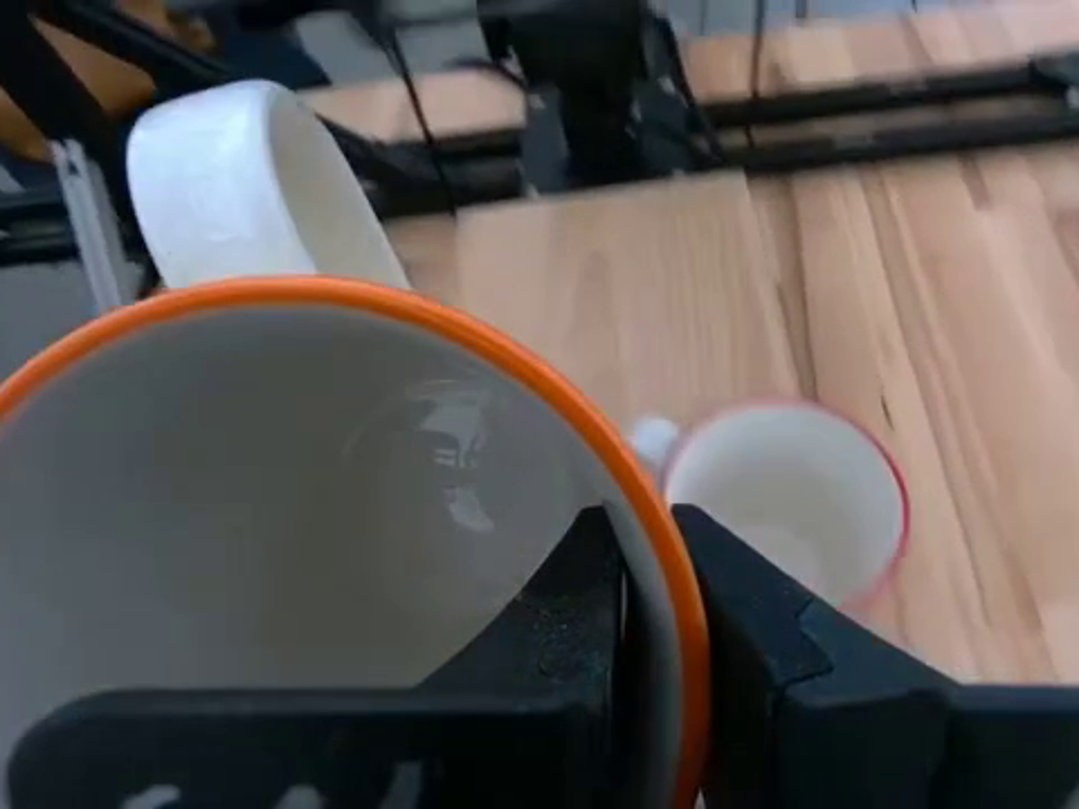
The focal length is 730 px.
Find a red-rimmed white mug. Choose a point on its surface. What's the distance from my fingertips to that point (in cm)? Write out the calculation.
Where the fingertips would meet: pixel (647, 532), depth ≈ 10.9 cm
Red-rimmed white mug: pixel (776, 464), depth ≈ 28.2 cm
Ahead = object depth − fingertip depth = 28.2 − 10.9 = 17.3 cm
Right of the fingertips ≈ 6.7 cm
Down from the fingertips ≈ 0.3 cm
Straight-line distance = √(ahead² + right² + down²) = √(17.3² + 6.7² + 0.3²) = 18.6 cm
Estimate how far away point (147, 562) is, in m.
0.10
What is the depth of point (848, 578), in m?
0.24
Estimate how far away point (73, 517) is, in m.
0.09
